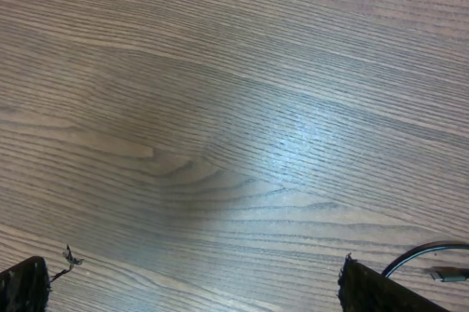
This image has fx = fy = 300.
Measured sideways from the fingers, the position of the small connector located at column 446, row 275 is 24.3 centimeters to the right.
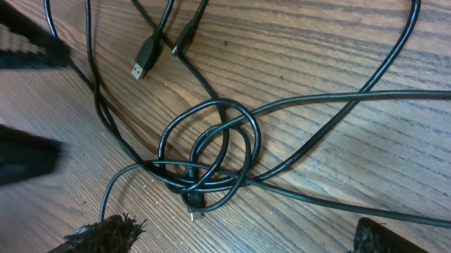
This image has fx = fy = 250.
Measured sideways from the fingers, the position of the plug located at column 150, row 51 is 8.8 centimeters to the left.
